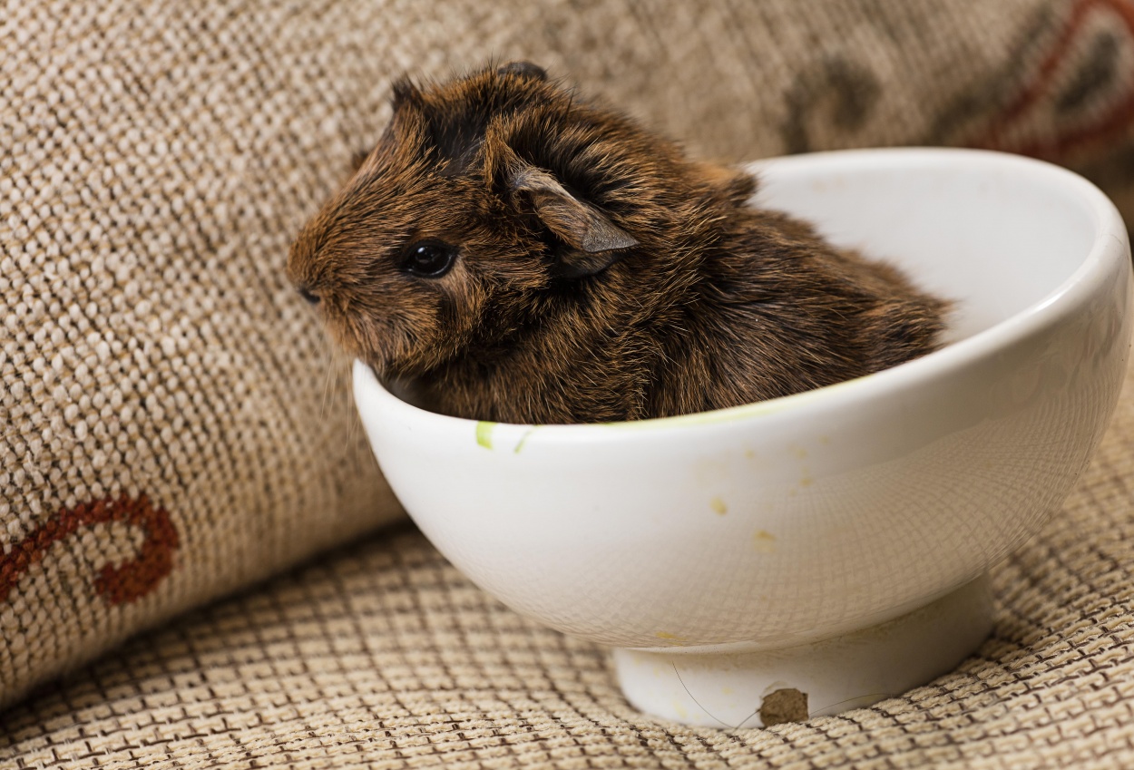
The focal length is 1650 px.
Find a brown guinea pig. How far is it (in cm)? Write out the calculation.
Position in the image: (583, 267)
Opposite edges: (316, 217), (937, 335)
Apparent span = sqrt((937 - 316)**2 + (335 - 217)**2) = 632 px
Physical span ~ 11.4 cm
Distance from the camera = focal length * physical span / apparent span = 1650 * 11.4 / 632 = 29.8 cm
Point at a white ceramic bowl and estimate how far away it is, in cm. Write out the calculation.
Position in the image: (808, 473)
Opposite edges: (531, 615), (1126, 286)
Apparent span = sqrt((1126 - 531)**2 + (615 - 286)**2) = 680 px
Physical span ~ 10.8 cm
Distance from the camera = focal length * physical span / apparent span = 1650 * 10.8 / 680 = 26.2 cm
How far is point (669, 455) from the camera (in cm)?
24.7
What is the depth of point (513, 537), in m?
0.27
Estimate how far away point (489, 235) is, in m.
0.29
